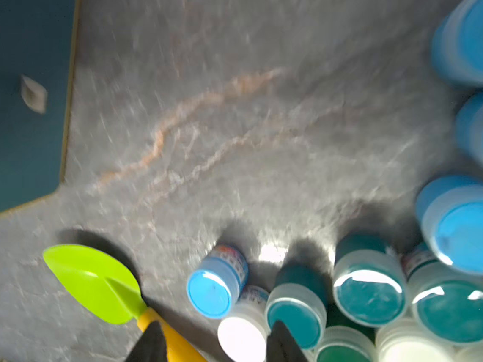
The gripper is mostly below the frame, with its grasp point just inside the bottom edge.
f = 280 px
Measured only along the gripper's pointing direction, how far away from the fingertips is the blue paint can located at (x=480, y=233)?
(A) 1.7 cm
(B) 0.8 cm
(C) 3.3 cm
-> C
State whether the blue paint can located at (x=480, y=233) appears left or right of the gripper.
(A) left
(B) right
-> B
